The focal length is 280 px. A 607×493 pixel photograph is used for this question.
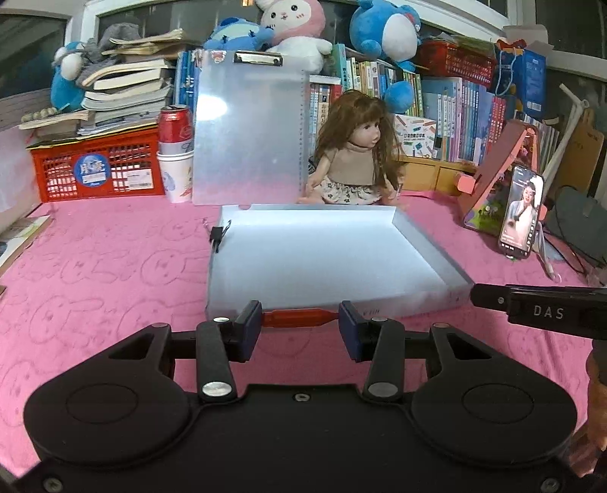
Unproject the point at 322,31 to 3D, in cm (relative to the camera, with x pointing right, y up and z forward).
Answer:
(5.0, 50.1, 55.1)

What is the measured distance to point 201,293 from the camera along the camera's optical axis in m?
0.299

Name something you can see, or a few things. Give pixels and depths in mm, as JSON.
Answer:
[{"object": "translucent white file box", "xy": [315, 258], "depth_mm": 377}, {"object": "black binder clip", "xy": [217, 236], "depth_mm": 347}, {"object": "doll", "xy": [357, 152], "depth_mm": 526}, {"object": "stand", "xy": [493, 162], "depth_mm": 474}, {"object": "red crate", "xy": [99, 167], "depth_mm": 493}]

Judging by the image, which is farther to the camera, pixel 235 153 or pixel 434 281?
pixel 235 153

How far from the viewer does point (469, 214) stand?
19.70 inches

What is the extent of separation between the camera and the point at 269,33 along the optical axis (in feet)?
1.608

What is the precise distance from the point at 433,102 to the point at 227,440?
74.8 cm

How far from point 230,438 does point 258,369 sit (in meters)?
0.196

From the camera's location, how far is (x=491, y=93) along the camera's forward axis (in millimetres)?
599

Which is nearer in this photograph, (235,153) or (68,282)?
(68,282)

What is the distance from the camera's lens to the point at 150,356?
6.9 centimetres

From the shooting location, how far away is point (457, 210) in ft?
1.962

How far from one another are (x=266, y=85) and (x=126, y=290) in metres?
0.447

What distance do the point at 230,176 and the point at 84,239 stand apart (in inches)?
11.52

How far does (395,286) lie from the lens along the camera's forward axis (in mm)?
338

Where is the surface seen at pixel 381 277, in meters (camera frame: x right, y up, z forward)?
(0.103, -0.050, 0.354)

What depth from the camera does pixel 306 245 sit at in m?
0.402
